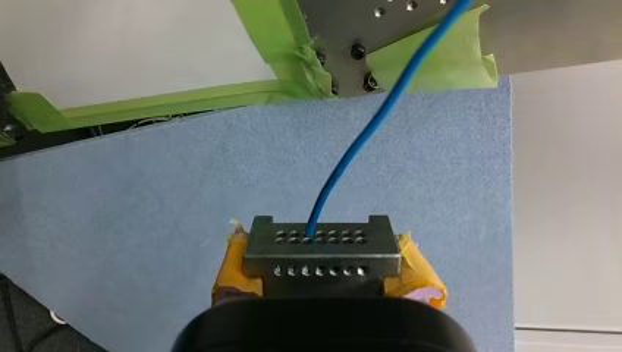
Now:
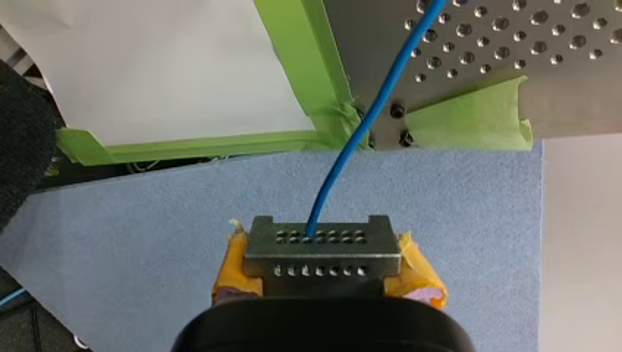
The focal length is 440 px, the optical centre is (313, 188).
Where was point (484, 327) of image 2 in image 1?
[460, 278]
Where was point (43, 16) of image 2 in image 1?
out of view
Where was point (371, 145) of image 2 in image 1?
[335, 92]
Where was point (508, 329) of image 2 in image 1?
[483, 278]
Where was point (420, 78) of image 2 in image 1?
[379, 13]
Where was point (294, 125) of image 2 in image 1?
[253, 75]
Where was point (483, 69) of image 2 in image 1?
[443, 0]
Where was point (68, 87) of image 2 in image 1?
[13, 46]
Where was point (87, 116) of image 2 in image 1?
[37, 77]
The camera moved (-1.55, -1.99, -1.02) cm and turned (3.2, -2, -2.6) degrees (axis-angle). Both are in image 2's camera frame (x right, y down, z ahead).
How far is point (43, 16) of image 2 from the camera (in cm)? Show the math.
Match in image 1: out of view, so can't triangulate
Depth by eye ≈ 35.4 cm
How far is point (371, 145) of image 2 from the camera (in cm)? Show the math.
Match in image 1: (335, 92)
Lens distortion: small
Corrected for the turn = (335, 92) rotated by (-3.2, 2, 2.6) degrees = (354, 119)
Parallax in y = 119 − 145 = -26 px
Pixels from centre = 119 − 188 = -69 px
Depth = (focal length × move down − pixels from centre × move ahead) ÷ parallax = (440 × (-1.99) − (-69) × (-1.02)) ÷ (-26) = (-875.6 − 70.38) ÷ (-26) = -945.98 ÷ (-26) = 36.4 cm
